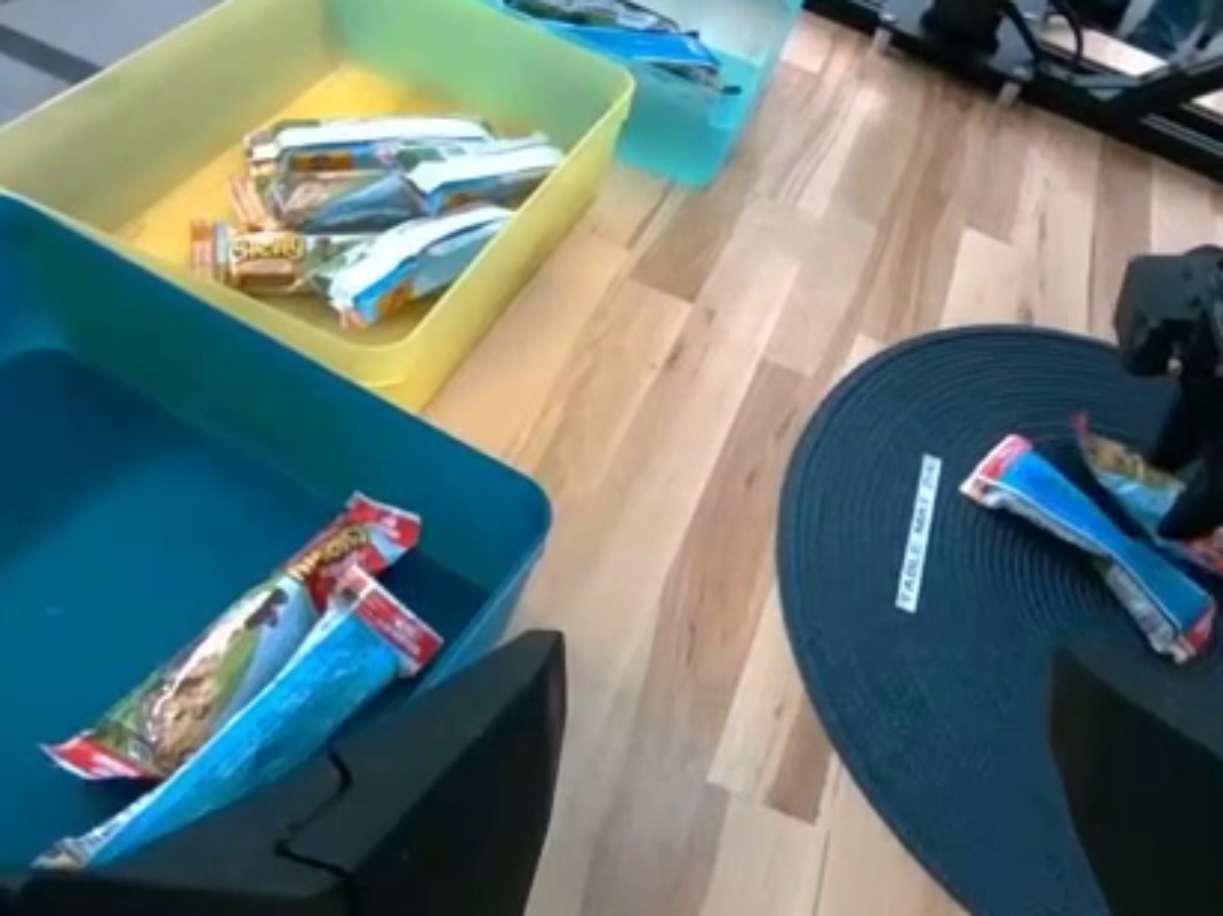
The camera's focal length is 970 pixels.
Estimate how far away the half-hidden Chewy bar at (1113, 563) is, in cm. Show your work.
Actual size ≈ 13.3 cm
Edges: (986, 459), (1207, 639)
Size in pixels = √((1207 − 986)² + (639 − 459)²) = 285 px
Distance = focal length × actual size / size in pixels = 970 × 13.3 / 285 = 45.3 cm
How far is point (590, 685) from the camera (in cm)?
37.3
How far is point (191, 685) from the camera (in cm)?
30.8
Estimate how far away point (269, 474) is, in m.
0.39
